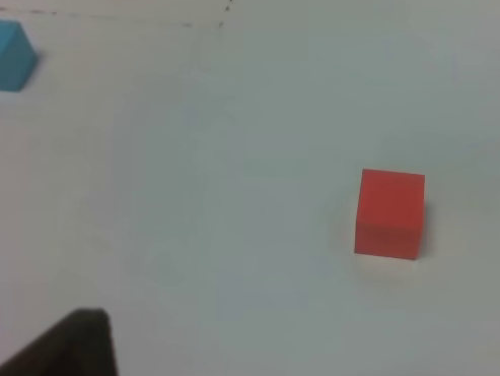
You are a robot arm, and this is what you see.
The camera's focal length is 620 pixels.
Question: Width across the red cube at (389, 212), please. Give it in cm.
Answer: 4 centimeters wide.

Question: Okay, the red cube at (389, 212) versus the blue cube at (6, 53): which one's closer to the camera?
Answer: The red cube is closer.

